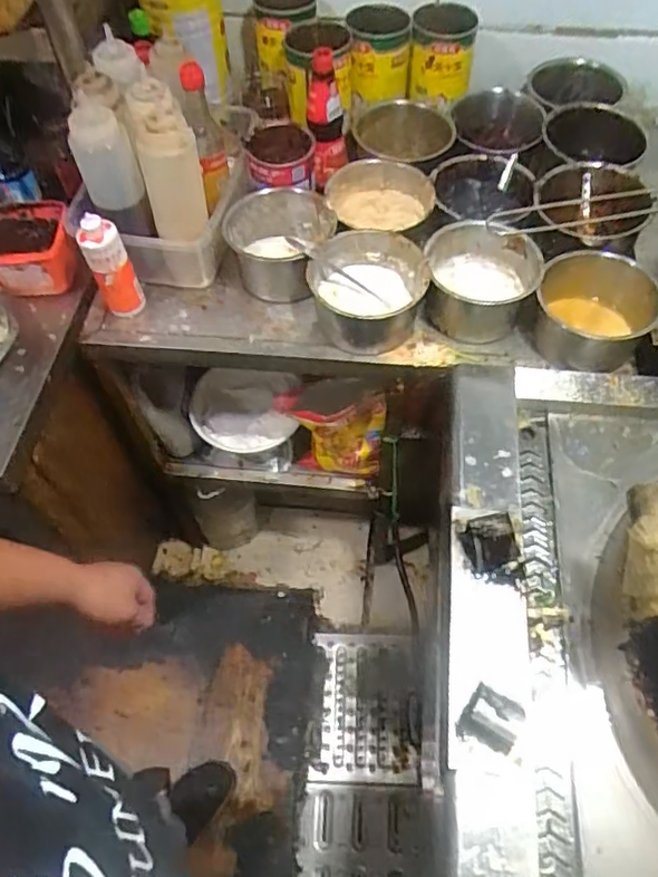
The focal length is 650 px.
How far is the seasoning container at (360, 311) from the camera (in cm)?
87.1
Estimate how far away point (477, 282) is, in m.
0.839
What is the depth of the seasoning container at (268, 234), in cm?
93.7
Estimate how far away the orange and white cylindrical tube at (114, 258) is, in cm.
86.2
